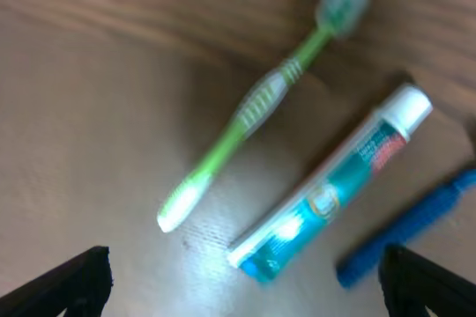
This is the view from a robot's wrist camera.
Question: Ignoring left-right and up-down, how far ahead of the fingers along the approach axis is the teal toothpaste tube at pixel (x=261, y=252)?
Answer: About 0.060 meters

Question: How far do I shift left or right to line up with the teal toothpaste tube?
Answer: 0.014 meters right

